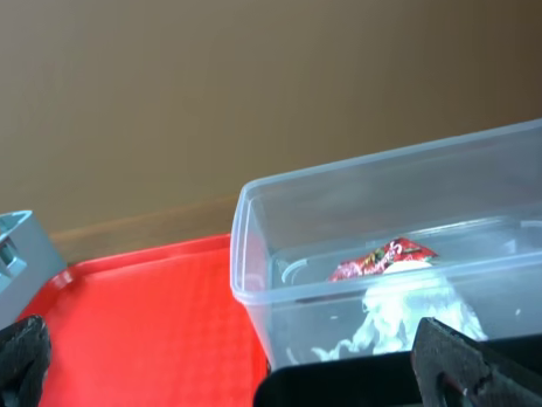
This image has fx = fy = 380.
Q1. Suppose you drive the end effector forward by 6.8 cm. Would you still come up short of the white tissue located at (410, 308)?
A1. Yes.

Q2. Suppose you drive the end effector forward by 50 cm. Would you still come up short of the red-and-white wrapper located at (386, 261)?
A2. No.

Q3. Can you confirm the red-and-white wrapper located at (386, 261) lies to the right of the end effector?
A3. Yes.

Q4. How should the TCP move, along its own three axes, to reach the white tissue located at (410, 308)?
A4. Right by 11.0 cm / down by 8.8 cm / forward by 11.2 cm.

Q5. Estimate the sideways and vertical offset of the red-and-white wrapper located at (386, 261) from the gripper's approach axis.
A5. Right by 14.8 cm / down by 13.8 cm.

